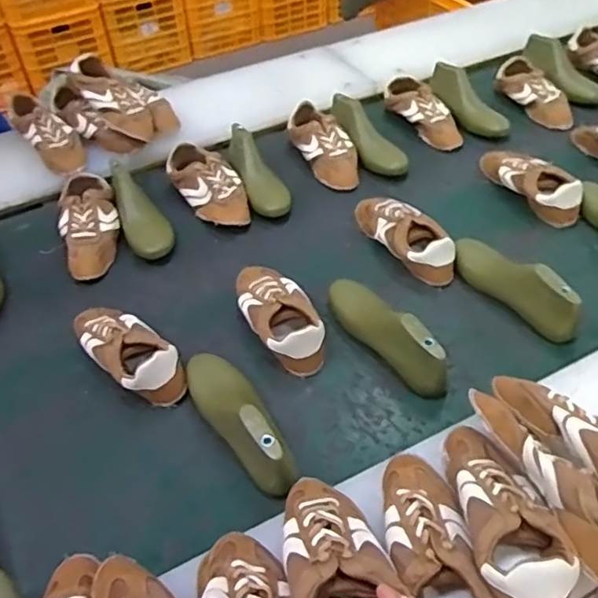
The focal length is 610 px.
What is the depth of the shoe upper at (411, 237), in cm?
107.6
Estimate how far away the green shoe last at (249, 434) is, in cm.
81.6
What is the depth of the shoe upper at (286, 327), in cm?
95.1
